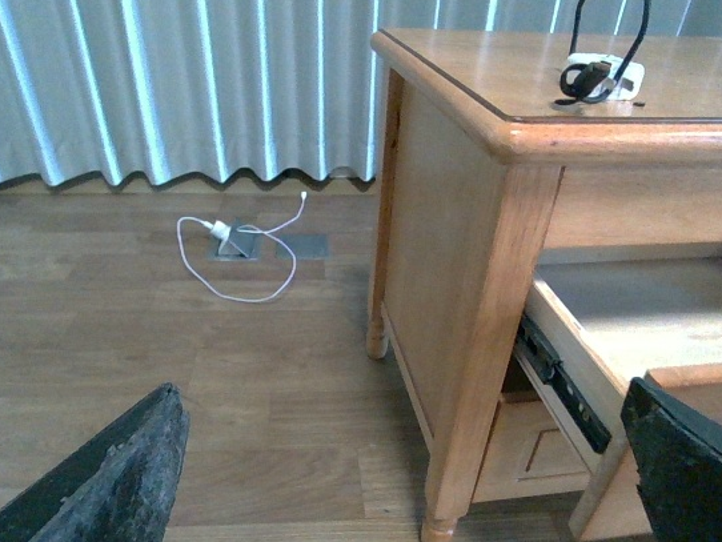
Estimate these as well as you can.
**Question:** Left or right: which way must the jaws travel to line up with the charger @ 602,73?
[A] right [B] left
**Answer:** A

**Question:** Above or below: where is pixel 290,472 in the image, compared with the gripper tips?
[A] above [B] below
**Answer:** B

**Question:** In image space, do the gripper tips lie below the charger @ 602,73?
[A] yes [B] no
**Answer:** A

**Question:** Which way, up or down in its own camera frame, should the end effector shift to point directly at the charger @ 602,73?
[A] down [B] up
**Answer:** B

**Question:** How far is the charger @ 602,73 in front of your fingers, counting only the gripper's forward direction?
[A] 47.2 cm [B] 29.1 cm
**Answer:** B

